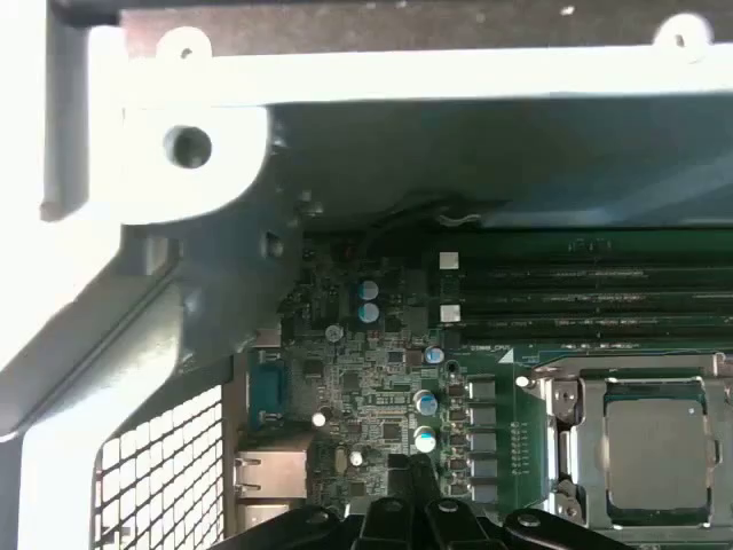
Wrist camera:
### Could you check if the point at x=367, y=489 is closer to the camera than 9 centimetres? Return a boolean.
false

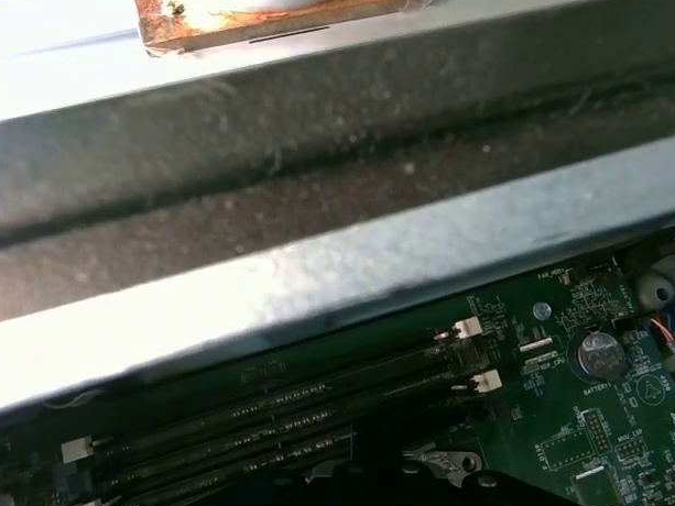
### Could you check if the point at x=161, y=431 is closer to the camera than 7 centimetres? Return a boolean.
false

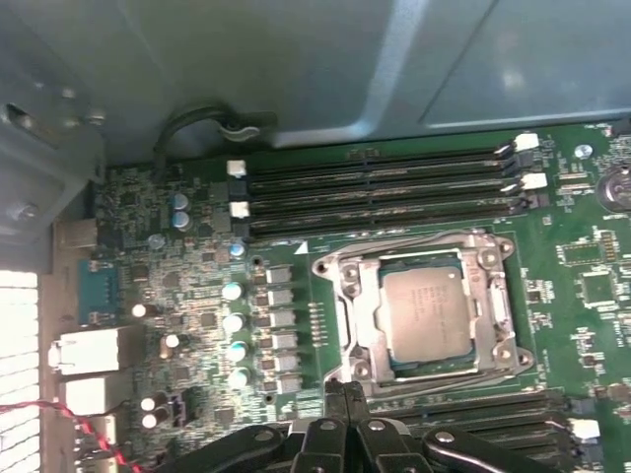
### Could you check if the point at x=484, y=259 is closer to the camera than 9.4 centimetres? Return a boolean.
false

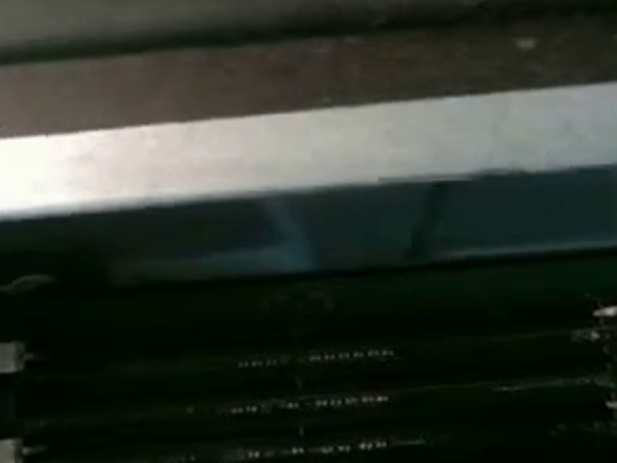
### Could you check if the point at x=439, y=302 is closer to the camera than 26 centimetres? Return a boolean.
true

